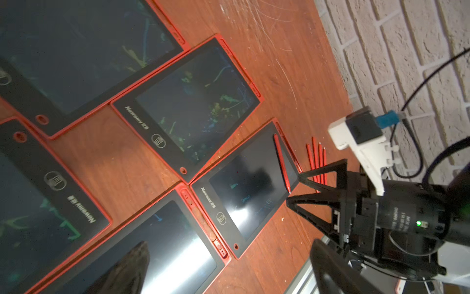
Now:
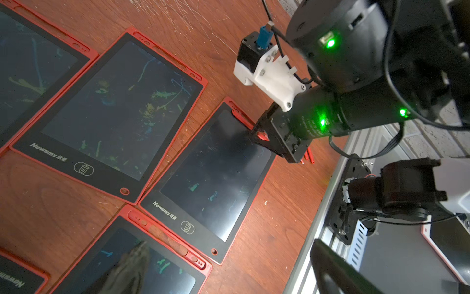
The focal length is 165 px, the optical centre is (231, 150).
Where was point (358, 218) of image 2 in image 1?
[352, 258]
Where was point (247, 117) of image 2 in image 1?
[285, 140]
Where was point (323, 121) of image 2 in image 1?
moved
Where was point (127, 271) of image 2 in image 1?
on the gripper
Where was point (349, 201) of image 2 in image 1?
[347, 241]
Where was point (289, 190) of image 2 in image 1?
hidden
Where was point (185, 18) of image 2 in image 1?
[259, 39]
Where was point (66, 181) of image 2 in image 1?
[142, 147]
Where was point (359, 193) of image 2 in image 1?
[358, 237]
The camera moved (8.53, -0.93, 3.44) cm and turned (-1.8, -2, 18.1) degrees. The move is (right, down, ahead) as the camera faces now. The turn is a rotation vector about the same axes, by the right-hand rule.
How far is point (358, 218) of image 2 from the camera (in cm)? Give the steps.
In image 1: (352, 258)
Lens distortion: small, but non-square pixels can throw off triangulation
Depth ~ 36.0 cm
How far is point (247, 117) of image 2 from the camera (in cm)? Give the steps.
In image 1: (285, 140)
Lens distortion: small
Corrected for the turn = (285, 140) rotated by (1.8, 2, -18.1) degrees = (285, 117)
Parallax in x = 285 - 247 = 38 px
Pixels from centre = 285 - 231 = 54 px
Depth = (focal length * move right - pixels from centre * move ahead) / parallax = (165 * 8.53 - 54 * 3.44) / 38 = (1407.45 - 185.76) / 38 = 1221.69 / 38 = 32.1 cm
